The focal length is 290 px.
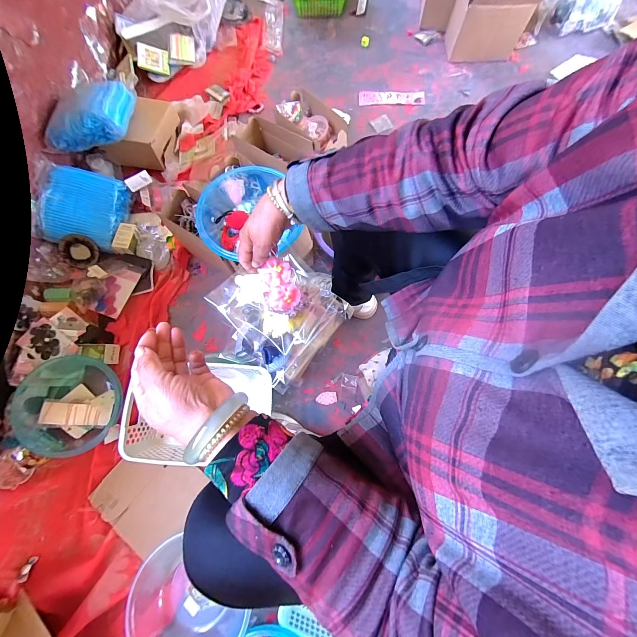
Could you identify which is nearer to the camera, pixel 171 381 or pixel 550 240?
pixel 550 240

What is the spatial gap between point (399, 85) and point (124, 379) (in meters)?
1.342

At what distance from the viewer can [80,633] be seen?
1.894 ft

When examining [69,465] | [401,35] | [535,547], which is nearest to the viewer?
[535,547]

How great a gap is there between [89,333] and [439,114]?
52.90 inches

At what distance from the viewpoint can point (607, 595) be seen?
124mm

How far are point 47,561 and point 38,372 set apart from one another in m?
0.419

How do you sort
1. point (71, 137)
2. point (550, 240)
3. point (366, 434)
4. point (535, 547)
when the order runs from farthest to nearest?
point (71, 137) > point (366, 434) > point (550, 240) > point (535, 547)

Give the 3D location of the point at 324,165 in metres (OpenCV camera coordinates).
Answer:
(0.007, -0.180, 0.342)

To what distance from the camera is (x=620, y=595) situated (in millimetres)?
121

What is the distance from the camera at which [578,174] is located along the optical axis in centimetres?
18.3

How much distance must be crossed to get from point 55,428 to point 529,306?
963mm

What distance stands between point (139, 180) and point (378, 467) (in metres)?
1.008

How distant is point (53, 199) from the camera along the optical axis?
0.803m

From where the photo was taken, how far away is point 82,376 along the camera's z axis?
0.755m

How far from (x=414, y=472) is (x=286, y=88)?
4.382 ft

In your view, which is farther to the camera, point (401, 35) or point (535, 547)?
point (401, 35)

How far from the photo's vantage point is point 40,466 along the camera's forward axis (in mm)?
705

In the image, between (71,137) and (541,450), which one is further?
(71,137)

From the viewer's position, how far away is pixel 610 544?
0.114 m

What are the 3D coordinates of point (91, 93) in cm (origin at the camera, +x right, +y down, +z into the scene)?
(-62.6, -62.1, 80.1)

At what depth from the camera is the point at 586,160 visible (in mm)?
175

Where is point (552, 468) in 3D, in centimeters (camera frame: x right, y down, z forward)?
(11.6, 7.4, 14.3)
